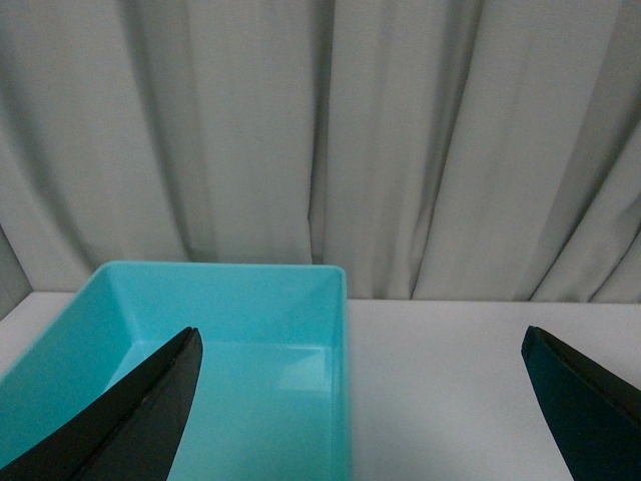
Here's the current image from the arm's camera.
Q1. What forward advance puts the fingertips level with the turquoise bin at (270, 415) (centimetres)? Return JSON.
A1. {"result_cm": 16.3}

Q2. Give the up/down error between the gripper's forward axis and the turquoise bin at (270, 415), measured in the wrist camera view. I need it in centimetres. Return JSON. Use signs: + is up.
A2. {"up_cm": -25.0}

Q3. Left or right: where is the turquoise bin at (270, 415) relative to the jaws? Return JSON.
A3. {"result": "left"}

